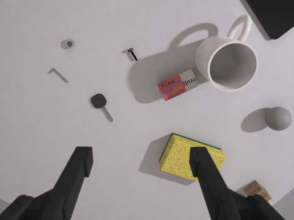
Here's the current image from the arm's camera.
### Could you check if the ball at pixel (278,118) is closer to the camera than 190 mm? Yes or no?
no

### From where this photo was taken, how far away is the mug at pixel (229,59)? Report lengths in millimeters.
It's 426 mm away.

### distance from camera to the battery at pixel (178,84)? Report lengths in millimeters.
The depth is 410 mm.

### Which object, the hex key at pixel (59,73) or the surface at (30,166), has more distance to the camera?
I'd go with the surface at (30,166).

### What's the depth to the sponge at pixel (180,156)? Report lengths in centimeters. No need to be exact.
Depth: 46 cm.

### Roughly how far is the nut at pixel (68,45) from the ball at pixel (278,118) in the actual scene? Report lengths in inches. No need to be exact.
~15 in

